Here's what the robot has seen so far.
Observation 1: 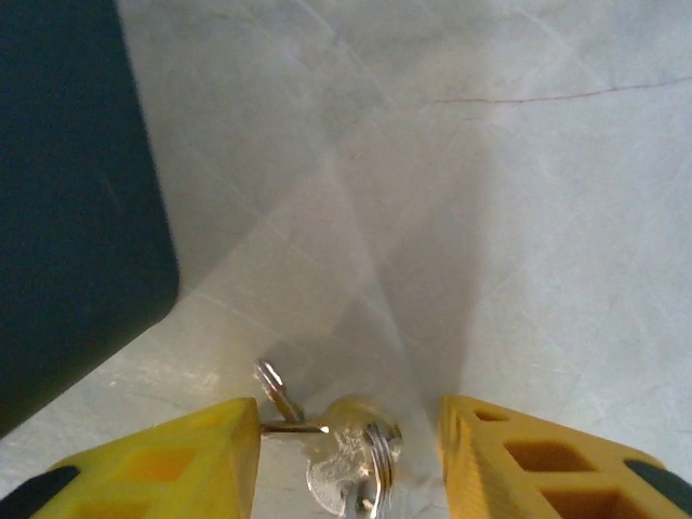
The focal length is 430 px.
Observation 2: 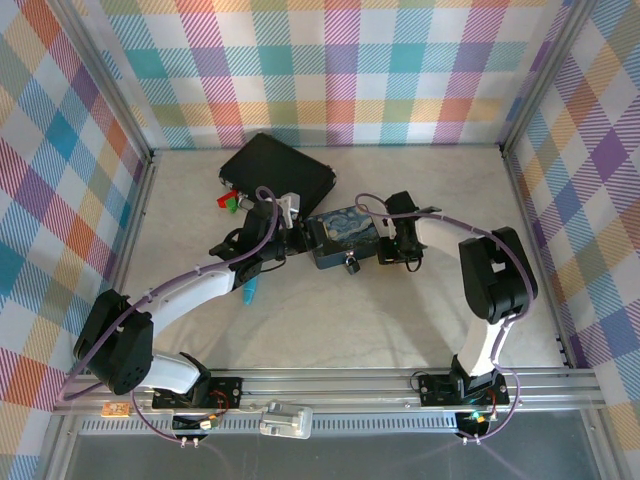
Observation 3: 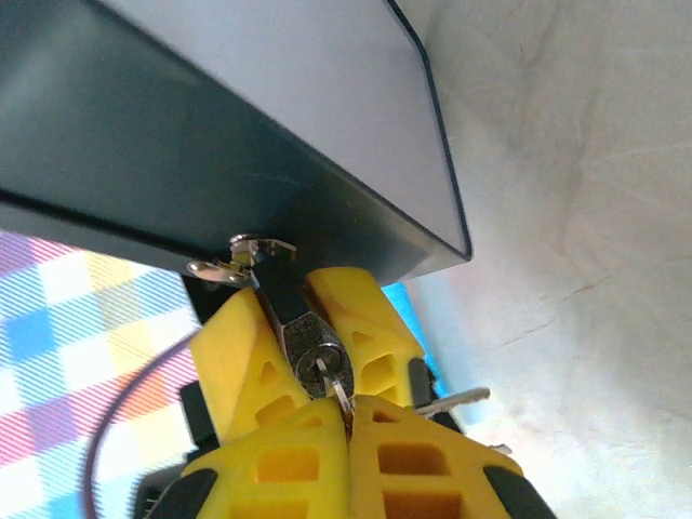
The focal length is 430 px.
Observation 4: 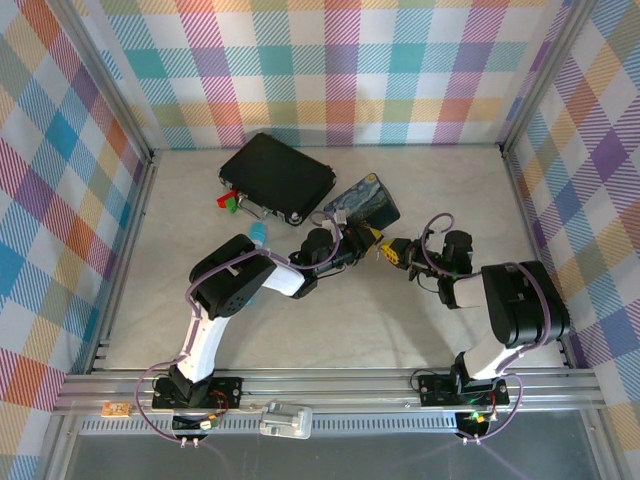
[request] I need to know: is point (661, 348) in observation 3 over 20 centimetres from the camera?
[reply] no
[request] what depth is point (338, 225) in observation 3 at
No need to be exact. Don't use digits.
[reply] thirteen centimetres
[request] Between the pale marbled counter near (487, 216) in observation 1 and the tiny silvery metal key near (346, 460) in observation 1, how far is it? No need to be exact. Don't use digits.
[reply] six centimetres
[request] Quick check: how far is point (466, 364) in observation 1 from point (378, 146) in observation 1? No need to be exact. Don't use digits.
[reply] five centimetres
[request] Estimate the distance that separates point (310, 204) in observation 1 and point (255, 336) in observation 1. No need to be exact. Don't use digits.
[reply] three centimetres
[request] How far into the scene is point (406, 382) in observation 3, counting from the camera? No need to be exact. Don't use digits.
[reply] twelve centimetres
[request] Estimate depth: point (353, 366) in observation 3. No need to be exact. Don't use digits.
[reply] eleven centimetres
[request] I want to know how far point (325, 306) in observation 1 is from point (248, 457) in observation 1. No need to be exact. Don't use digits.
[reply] three centimetres
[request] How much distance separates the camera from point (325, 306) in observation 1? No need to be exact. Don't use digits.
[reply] nine centimetres
